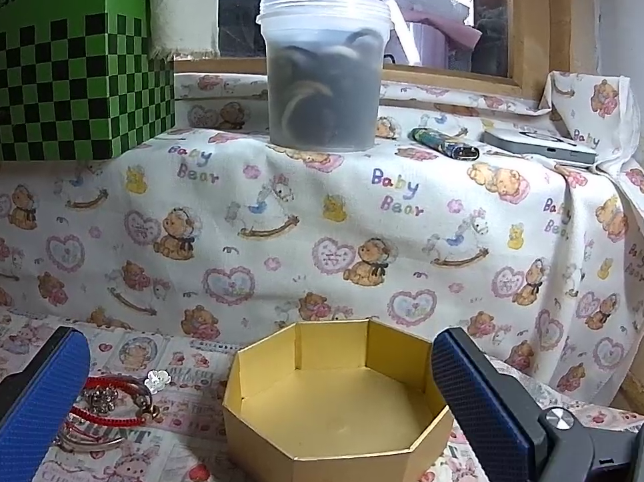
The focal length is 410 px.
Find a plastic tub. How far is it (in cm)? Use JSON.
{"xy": [327, 40], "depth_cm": 24.1}
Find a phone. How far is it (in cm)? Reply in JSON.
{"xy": [523, 140], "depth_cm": 27.0}
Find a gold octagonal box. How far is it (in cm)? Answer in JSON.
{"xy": [337, 416], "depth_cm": 21.8}
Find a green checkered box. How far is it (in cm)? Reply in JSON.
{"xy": [41, 68], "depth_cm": 22.5}
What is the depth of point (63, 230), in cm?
28.7
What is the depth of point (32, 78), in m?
0.23
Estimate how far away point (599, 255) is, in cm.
23.8
